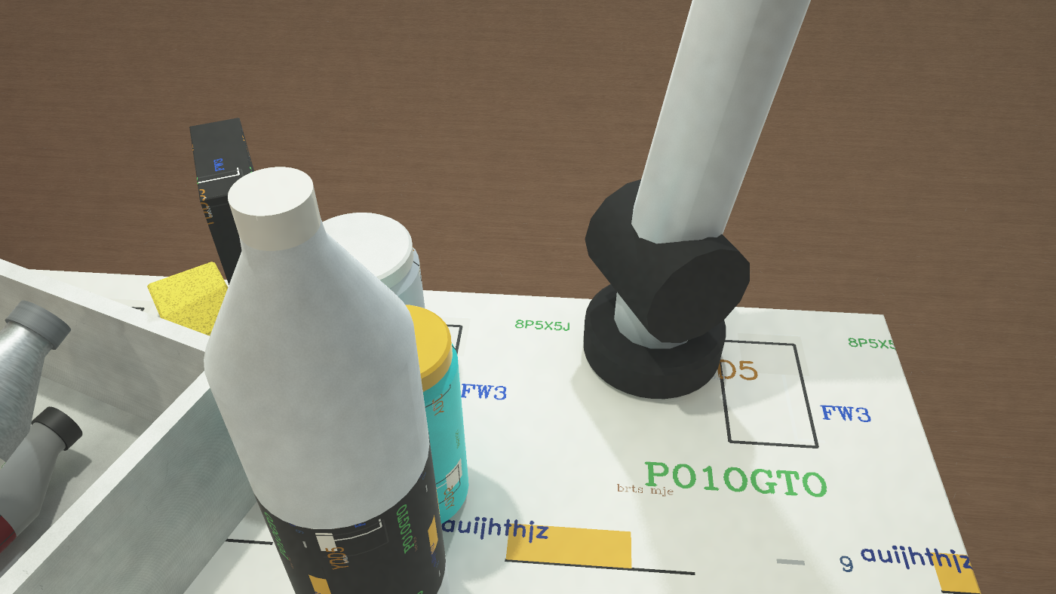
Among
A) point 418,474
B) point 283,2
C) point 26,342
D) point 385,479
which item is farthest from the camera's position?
point 283,2

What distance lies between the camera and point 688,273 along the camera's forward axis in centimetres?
53.7

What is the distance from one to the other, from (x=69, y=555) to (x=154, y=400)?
17.9 centimetres

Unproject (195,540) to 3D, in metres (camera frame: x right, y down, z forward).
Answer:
(-0.207, 0.152, 0.500)

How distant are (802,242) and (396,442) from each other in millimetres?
1523

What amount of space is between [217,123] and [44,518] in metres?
0.293

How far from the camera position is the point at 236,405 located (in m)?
0.315

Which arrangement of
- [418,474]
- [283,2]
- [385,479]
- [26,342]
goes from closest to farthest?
[385,479] → [418,474] → [26,342] → [283,2]

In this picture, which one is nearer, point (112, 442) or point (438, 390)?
point (438, 390)

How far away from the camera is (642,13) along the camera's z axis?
255.3 centimetres

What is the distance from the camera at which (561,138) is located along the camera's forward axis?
6.616 ft

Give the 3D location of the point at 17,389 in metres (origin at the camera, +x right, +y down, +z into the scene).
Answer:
(-0.271, 0.049, 0.426)

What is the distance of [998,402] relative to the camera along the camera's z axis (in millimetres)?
1397

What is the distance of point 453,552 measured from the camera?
525 millimetres

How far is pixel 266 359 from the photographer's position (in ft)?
1.001

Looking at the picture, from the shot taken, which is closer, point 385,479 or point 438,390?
point 385,479

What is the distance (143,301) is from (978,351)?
1412 mm

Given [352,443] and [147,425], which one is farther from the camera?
[147,425]

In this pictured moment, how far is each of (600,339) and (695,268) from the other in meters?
0.110

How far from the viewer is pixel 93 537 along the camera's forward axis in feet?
1.368

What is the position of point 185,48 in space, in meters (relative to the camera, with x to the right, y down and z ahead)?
(-1.012, -0.734, 2.372)

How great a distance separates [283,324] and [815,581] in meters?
0.385

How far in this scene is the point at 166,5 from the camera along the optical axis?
8.503 ft
